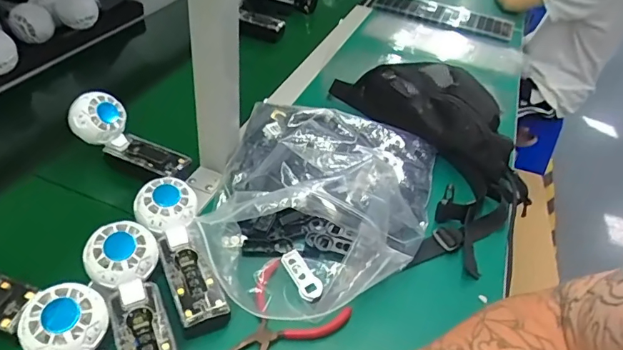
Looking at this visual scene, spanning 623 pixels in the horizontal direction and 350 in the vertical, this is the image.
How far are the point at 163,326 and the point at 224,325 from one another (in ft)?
0.182

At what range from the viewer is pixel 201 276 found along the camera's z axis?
44.5cm

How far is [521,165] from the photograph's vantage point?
1358 mm

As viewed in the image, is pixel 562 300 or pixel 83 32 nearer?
pixel 562 300

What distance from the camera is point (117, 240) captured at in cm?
42.5

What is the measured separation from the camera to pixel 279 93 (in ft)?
3.264

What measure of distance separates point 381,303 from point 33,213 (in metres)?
0.410

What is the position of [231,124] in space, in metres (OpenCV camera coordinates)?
(-0.099, -0.062, 0.569)

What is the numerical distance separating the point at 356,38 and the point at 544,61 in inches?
24.74

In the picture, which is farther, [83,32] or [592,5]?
[592,5]

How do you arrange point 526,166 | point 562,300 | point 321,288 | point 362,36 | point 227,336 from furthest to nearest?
point 526,166 → point 362,36 → point 321,288 → point 227,336 → point 562,300

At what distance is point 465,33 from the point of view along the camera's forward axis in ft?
3.469

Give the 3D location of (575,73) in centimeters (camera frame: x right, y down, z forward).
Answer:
(77.7, -29.7, 136.5)

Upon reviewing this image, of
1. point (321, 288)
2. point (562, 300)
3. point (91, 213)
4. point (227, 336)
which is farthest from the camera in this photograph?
point (91, 213)

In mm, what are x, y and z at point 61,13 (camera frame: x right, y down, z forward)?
(-429, -277, 796)

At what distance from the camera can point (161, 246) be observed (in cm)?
46.5

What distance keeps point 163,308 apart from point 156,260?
0.049 meters

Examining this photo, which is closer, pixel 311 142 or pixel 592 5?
pixel 311 142

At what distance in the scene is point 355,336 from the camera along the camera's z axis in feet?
1.472

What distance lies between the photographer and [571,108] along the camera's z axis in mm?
1363

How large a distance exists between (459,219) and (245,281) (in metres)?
0.274

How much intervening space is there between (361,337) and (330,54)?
23.01 inches

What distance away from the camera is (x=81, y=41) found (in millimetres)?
820
